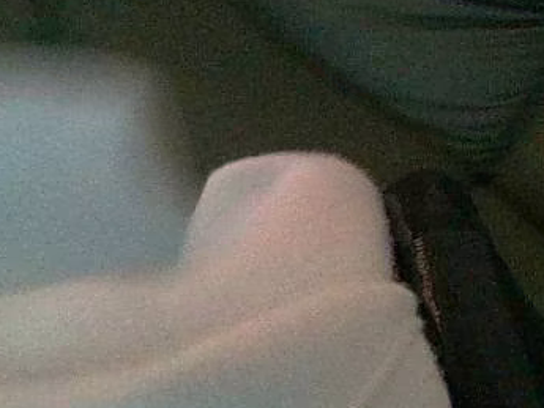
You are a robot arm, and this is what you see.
what's the gap in depth from pixel (360, 282) to pixel (486, 170) Answer: 59cm
Tell me the distance between the camera and pixel (461, 152). Answer: 66cm
For the log: distance between pixel (461, 152) and pixel (231, 342)? Answer: 63cm
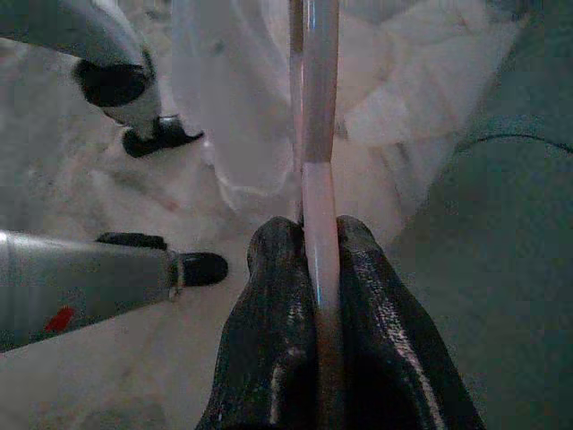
what's the gap in depth from pixel (9, 241) to pixel (199, 212) Answer: 52cm
Tell me the distance between the camera and pixel (363, 269). Answer: 7cm
For the log: distance between pixel (533, 333) and pixel (199, 212)? Answer: 60cm
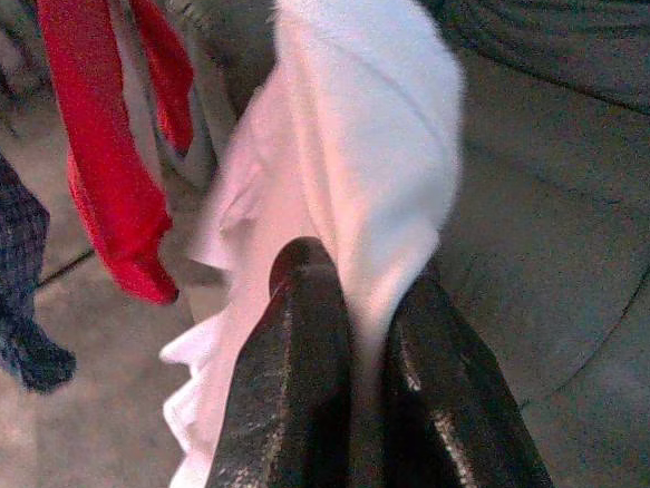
Tell me the distance between the camera and pixel (153, 44). Answer: 52cm
For the log: distance between pixel (306, 133) and pixel (175, 0)? Answer: 63cm
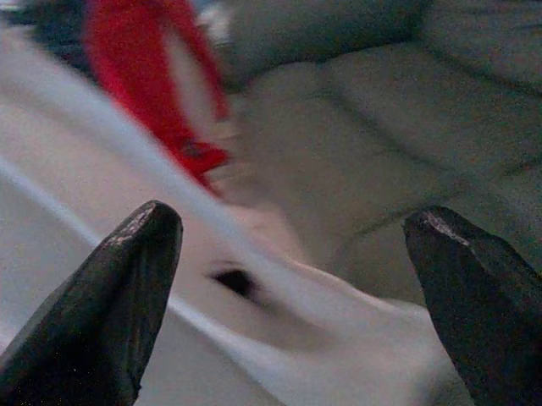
Tell me the distance between the camera and pixel (490, 359). Answer: 7cm
For the log: distance between pixel (348, 107) and pixel (490, 359)? Answer: 71cm
